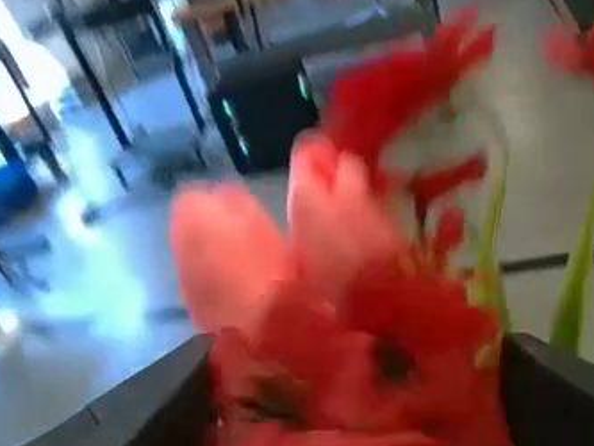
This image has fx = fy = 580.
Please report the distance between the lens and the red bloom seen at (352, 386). 9 cm.
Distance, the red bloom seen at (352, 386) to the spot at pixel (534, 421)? 3 cm.
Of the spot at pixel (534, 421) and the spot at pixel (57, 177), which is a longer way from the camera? The spot at pixel (57, 177).
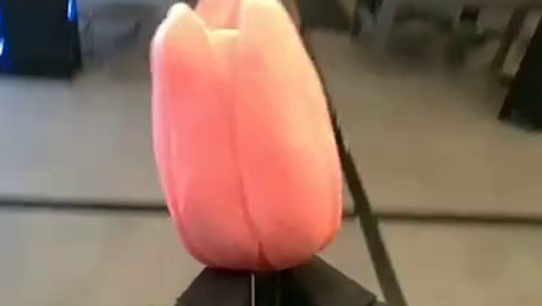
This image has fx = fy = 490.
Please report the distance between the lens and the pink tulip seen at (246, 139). 8 cm.
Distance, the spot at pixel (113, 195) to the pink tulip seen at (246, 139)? 213 cm.
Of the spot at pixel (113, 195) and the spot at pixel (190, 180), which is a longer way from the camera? The spot at pixel (113, 195).
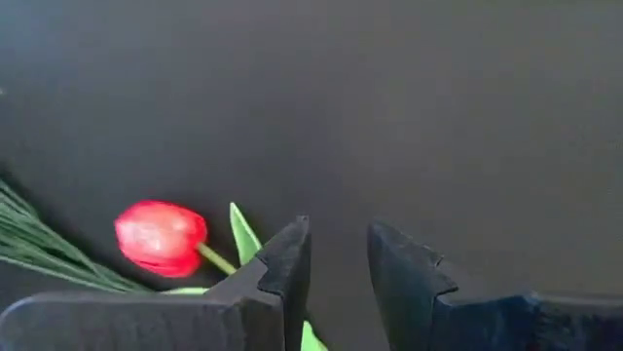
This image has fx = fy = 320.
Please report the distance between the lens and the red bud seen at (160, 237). 15 cm.
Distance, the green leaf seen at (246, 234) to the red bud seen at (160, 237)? 5 cm.
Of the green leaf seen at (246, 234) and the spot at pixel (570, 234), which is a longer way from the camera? The spot at pixel (570, 234).
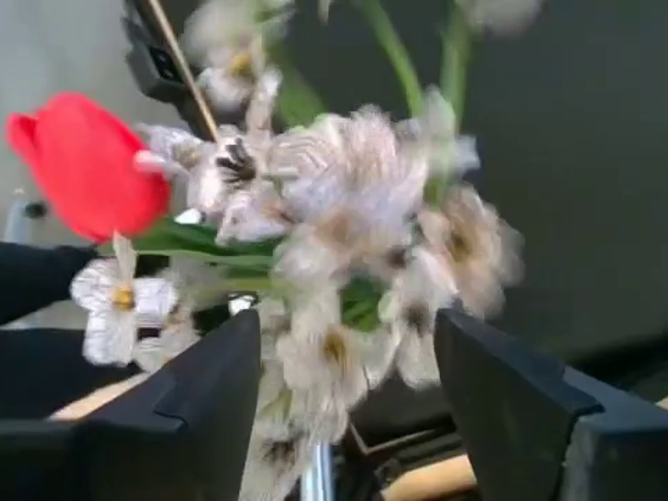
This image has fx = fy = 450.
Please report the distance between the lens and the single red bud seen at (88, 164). 13 cm.
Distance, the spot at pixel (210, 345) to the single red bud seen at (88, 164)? 8 cm.
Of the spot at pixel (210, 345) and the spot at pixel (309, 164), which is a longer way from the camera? The spot at pixel (309, 164).
